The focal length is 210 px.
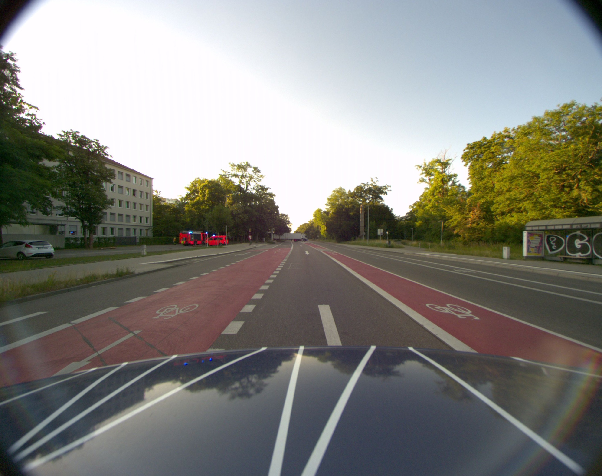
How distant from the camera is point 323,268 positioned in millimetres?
11703

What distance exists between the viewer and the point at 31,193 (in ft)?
51.2

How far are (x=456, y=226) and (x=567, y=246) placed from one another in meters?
22.8

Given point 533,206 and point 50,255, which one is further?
point 533,206

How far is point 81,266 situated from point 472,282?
19.4 meters

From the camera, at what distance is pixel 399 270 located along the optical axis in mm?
11121

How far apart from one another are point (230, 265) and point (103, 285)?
6430mm

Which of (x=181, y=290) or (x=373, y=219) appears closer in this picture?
(x=181, y=290)

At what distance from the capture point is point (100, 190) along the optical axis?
30.8m

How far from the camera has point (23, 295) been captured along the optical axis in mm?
6039

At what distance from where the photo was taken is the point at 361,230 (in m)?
64.5

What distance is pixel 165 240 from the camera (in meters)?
49.3

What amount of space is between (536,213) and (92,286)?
36.2 m

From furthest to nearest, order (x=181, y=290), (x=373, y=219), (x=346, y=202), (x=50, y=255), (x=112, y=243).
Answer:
(x=346, y=202) > (x=373, y=219) > (x=112, y=243) > (x=50, y=255) > (x=181, y=290)

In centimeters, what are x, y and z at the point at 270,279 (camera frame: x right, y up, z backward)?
(-130, -160, -861)

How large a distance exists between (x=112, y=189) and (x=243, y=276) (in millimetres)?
59409

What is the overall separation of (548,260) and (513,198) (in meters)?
13.4

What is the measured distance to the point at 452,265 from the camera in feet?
45.7

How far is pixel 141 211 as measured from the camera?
176ft

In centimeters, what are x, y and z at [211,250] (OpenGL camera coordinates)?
(-1110, -124, -2580)

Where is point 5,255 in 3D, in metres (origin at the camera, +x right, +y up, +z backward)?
(-21.26, -1.09, -15.17)

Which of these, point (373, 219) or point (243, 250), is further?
point (373, 219)

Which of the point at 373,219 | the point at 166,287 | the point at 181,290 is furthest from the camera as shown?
the point at 373,219
